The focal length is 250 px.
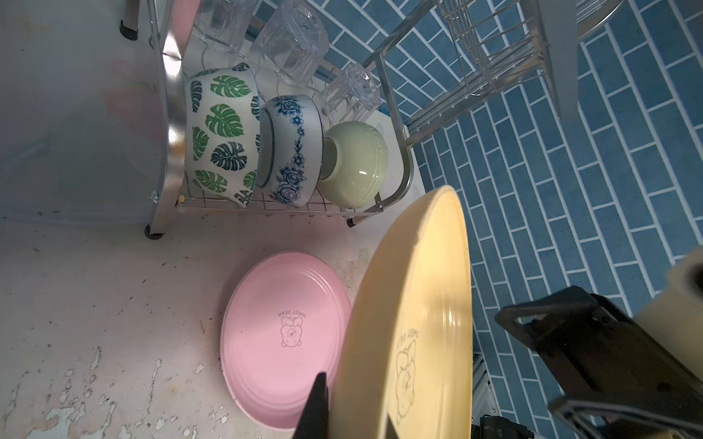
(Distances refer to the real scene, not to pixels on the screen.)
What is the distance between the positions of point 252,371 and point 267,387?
28 mm

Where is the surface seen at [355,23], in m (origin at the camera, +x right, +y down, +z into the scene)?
(0.026, -0.393, 0.478)

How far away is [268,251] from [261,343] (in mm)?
113

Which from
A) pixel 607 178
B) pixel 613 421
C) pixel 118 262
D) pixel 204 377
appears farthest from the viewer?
pixel 607 178

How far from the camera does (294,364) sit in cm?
33.0

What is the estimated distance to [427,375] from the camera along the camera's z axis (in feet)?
0.562

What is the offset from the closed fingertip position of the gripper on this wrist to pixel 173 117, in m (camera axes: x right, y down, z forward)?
(-0.114, -0.129, 0.074)

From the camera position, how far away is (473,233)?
755 millimetres

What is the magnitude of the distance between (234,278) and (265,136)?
0.165 metres

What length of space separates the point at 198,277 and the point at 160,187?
0.409 ft

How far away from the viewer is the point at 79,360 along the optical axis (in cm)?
20.4

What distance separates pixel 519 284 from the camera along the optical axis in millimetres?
679

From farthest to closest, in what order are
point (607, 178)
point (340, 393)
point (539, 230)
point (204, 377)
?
point (539, 230) → point (607, 178) → point (204, 377) → point (340, 393)

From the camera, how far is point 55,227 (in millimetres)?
213

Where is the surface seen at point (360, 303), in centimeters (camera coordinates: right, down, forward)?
(0.5, 1.8, 7.2)

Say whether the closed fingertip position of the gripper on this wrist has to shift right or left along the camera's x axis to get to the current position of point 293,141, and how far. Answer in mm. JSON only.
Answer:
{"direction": "left", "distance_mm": 47}

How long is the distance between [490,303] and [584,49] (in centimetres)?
61.7

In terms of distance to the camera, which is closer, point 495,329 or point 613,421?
point 613,421

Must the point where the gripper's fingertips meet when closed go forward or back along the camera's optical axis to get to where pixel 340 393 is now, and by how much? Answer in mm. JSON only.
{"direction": "back", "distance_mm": 31}

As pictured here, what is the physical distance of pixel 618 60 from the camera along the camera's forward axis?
0.529m

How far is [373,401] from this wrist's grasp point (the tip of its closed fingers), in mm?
40

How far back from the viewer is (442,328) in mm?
190

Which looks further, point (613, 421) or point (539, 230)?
point (539, 230)

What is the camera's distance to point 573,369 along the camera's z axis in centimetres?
18.5

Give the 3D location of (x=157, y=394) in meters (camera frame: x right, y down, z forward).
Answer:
(-0.174, 0.135, 0.232)

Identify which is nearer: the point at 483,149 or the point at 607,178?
the point at 607,178

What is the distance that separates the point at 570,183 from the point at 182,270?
809 mm
